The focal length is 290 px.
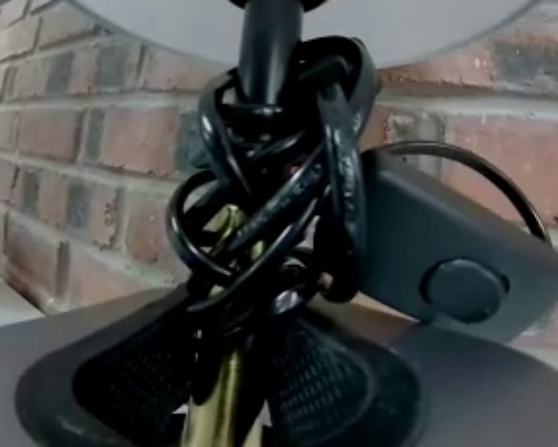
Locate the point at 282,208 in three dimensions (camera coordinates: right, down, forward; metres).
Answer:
(0.001, -0.004, 0.075)

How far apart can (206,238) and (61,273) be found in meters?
0.213

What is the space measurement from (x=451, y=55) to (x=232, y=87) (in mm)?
117

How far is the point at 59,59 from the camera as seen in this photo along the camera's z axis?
0.660 ft

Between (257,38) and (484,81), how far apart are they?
119 millimetres

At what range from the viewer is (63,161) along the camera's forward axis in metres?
0.206

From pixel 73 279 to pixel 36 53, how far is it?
245 millimetres

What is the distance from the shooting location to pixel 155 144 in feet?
0.576

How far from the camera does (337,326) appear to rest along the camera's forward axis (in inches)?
3.08

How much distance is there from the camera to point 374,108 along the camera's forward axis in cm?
13.8

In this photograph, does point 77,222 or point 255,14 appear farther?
point 77,222

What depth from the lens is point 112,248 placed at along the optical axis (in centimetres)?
19.5

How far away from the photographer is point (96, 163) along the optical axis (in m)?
0.194

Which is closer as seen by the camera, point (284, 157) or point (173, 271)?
point (284, 157)

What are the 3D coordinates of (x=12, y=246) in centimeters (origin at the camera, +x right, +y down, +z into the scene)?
(-27.2, 4.2, 24.2)

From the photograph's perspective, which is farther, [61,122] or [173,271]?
[61,122]

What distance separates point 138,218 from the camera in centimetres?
18.5
